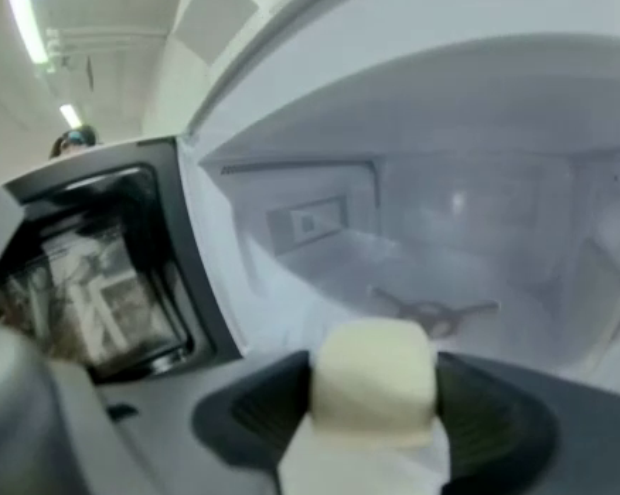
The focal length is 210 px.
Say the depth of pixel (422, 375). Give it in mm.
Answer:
Depth: 71 millimeters.
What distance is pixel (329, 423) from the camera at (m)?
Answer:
Depth: 0.075 meters.
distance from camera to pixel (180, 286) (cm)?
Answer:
Roughly 19.1 centimeters.
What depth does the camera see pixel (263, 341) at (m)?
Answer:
I'd estimate 0.222 meters.
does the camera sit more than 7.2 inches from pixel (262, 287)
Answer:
yes
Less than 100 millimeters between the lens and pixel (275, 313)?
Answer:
no
